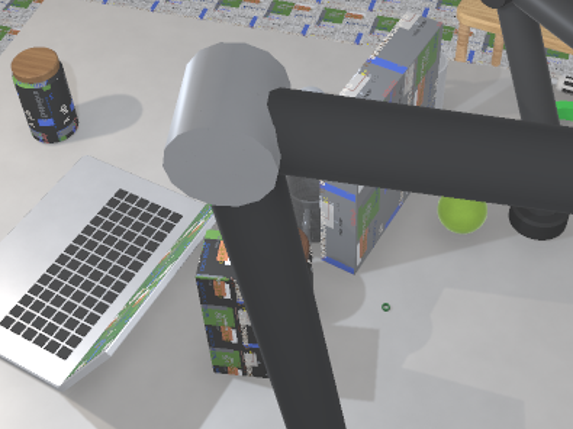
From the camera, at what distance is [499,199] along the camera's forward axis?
1.547 ft

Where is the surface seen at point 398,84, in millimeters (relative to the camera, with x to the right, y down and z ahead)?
(131, -152, 1064)

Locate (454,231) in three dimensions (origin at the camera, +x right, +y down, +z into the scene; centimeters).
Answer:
(22.4, 2.2, 122.6)

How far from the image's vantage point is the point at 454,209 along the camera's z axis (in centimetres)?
120.7

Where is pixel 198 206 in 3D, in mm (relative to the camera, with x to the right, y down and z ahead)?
(-125, -11, 1282)

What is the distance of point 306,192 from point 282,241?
75.5cm

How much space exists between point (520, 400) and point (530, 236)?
0.796 feet

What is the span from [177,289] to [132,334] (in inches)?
3.39

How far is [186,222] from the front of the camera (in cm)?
126.4

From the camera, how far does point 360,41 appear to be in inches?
113.12

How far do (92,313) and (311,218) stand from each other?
31.0cm

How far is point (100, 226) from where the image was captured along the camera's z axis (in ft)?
4.15

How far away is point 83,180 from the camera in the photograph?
132.4 centimetres

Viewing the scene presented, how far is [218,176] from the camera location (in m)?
0.46

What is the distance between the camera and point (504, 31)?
3.577 ft

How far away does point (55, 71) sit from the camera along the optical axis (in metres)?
1.30
